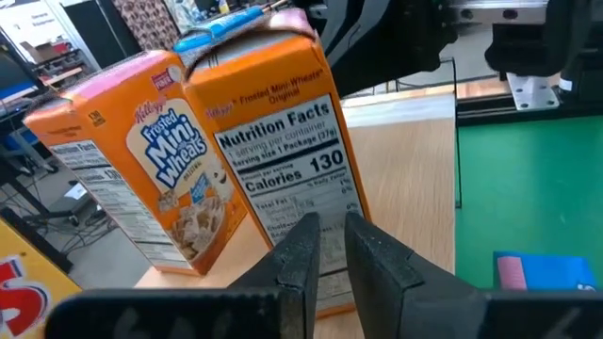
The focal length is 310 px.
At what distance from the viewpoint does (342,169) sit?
0.098m

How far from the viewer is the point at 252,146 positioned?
0.092m

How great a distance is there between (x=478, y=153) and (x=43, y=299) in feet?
1.558

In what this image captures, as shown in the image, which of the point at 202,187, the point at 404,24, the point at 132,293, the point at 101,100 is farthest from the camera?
the point at 202,187

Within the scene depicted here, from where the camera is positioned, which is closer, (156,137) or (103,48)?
(156,137)

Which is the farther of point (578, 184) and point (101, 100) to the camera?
point (578, 184)

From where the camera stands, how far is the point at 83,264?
6.648 ft

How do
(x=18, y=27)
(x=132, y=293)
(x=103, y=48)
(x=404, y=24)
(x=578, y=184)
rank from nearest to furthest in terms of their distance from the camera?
(x=132, y=293) < (x=404, y=24) < (x=578, y=184) < (x=18, y=27) < (x=103, y=48)

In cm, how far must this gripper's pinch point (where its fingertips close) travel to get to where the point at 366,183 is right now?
11.5

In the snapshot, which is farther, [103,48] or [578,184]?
[103,48]

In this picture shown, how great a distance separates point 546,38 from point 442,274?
131 millimetres

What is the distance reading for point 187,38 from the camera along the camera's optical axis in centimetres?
21.5

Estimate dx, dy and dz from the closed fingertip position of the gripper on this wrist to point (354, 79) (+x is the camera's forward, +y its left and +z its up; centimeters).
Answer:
(6.2, -1.8, 7.1)

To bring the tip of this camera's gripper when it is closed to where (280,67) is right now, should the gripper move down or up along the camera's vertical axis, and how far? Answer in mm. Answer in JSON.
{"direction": "up", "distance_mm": 46}

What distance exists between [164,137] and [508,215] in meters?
0.352

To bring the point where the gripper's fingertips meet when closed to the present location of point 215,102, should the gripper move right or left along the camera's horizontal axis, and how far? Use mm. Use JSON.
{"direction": "left", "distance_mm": 34}

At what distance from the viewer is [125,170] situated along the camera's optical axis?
14.9 cm

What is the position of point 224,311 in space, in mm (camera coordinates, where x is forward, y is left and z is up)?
(36, 9, -16)

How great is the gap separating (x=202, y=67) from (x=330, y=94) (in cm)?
3.6

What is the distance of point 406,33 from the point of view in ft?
0.543

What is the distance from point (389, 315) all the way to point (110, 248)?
2479 mm

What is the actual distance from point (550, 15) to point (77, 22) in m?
5.132

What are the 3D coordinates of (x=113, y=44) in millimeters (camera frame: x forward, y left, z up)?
(4334, 2737, 1837)

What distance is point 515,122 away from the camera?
0.459 meters

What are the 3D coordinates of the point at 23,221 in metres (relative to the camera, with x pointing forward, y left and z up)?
(1.864, 1.736, -0.303)

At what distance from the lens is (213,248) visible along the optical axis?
7.84 inches

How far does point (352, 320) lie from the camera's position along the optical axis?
0.460 ft
